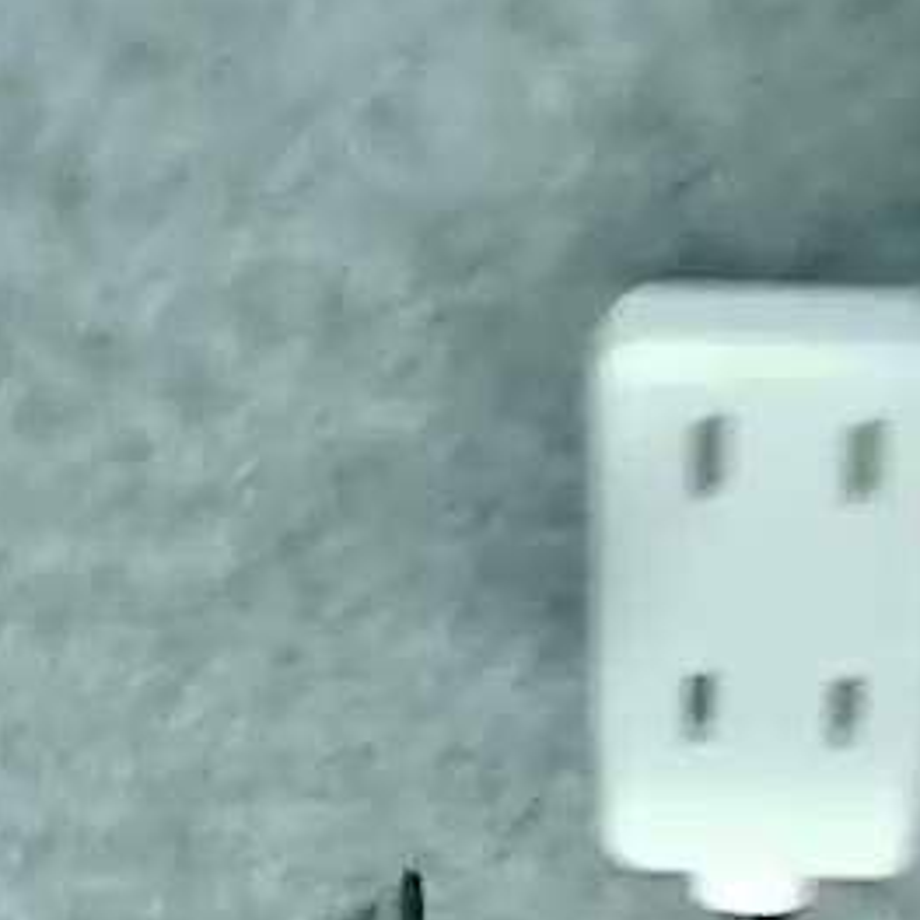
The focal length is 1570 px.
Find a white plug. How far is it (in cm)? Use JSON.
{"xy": [792, 439], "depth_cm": 12.2}
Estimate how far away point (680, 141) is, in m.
0.137
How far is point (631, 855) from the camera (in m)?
0.137
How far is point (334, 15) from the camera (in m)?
0.137
